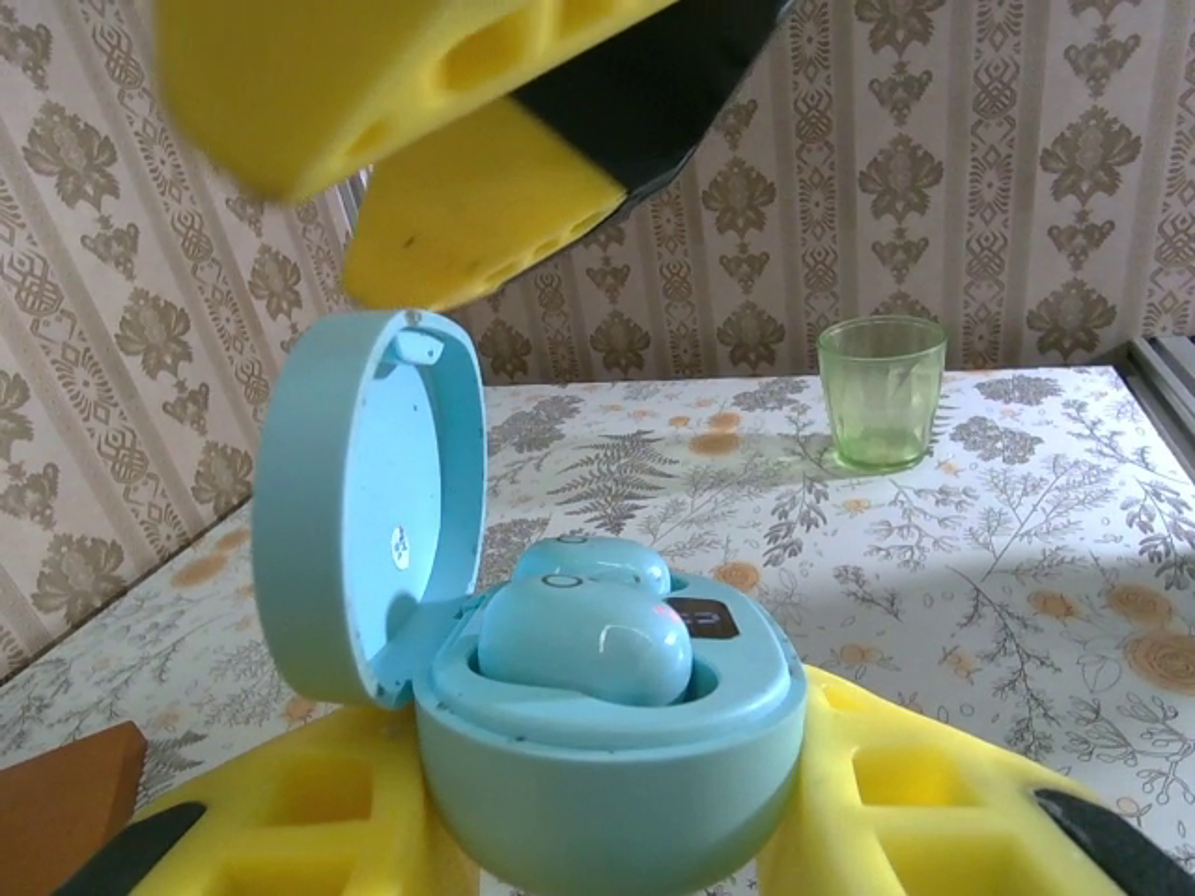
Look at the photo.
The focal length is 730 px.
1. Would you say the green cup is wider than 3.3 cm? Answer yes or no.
Yes.
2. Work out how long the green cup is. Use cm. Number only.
11.1
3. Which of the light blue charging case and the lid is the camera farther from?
lid
